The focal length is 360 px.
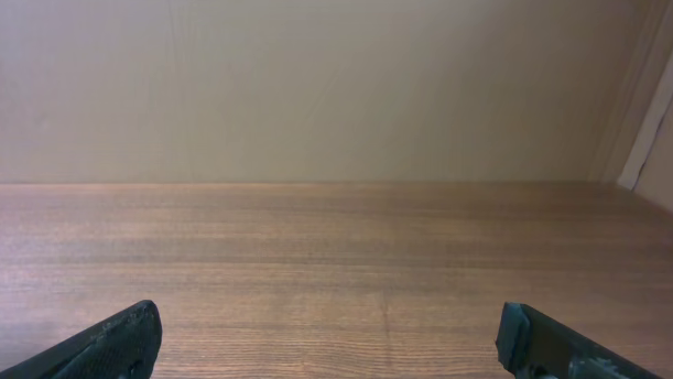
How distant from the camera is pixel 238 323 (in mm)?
337

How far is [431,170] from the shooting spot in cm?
62.6

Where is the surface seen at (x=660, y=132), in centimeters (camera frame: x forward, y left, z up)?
(57.4, -52.5, 9.2)

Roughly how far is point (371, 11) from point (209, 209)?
1.237ft

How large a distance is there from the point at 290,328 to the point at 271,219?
20.4 cm

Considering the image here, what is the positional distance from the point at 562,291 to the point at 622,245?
6.23 inches

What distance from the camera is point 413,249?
0.448 metres

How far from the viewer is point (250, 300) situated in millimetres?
364

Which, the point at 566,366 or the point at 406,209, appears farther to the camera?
the point at 406,209

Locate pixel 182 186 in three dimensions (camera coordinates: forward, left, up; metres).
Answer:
(0.607, 0.263, 0.005)

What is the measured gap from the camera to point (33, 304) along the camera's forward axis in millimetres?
355

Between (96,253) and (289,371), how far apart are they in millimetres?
300

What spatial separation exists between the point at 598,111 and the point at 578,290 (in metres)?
0.362

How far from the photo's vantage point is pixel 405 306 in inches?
14.10

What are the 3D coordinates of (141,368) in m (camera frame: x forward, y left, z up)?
(0.085, 0.047, -0.043)

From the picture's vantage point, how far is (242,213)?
20.70 inches

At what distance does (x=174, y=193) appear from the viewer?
58.5 cm

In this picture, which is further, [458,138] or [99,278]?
[458,138]

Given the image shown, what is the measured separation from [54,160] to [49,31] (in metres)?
0.208

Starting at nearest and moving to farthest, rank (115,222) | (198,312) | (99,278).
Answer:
1. (198,312)
2. (99,278)
3. (115,222)

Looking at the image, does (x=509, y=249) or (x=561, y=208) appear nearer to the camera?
(x=509, y=249)

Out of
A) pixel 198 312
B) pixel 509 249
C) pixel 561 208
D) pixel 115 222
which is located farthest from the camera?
pixel 561 208

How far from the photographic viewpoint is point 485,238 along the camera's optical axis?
0.470 metres
